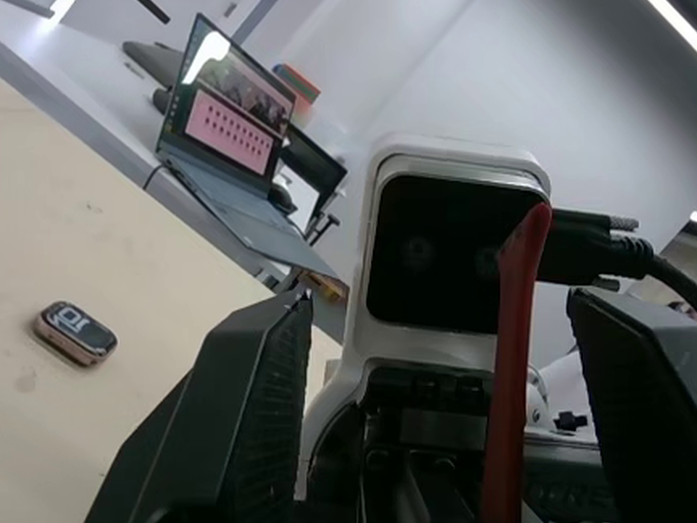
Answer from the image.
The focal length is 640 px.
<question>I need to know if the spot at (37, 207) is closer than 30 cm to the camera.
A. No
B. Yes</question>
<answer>A</answer>
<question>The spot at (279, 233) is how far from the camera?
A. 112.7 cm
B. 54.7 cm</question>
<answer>A</answer>
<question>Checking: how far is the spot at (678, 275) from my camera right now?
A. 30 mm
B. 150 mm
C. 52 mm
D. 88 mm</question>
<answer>B</answer>
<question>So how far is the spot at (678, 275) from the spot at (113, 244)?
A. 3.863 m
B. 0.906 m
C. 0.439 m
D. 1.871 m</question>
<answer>C</answer>
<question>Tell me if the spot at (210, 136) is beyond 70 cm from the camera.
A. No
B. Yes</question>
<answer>B</answer>
